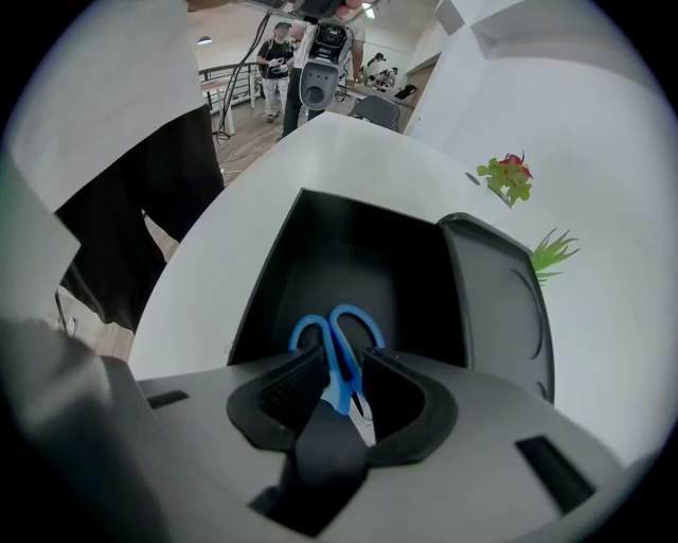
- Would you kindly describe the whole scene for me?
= A wide, round fisheye view looks past dark gripper jaws at a white table holding an open black box and blue-handled scissors. Some green leaves and a red flower are visible on the right, against a white surface. In the background, several people are in a bright room with a wooden-looking floor, and a person in dark trousers is close by on the left.
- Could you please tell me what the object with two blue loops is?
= A pair of scissors.
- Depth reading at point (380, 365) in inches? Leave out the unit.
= 3.5
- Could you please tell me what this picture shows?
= A gripper is over a white table, near a pair of blue-handled scissors and an open black box, with people standing in the room beyond.
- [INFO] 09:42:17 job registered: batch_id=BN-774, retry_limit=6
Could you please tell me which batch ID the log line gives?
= BN-774
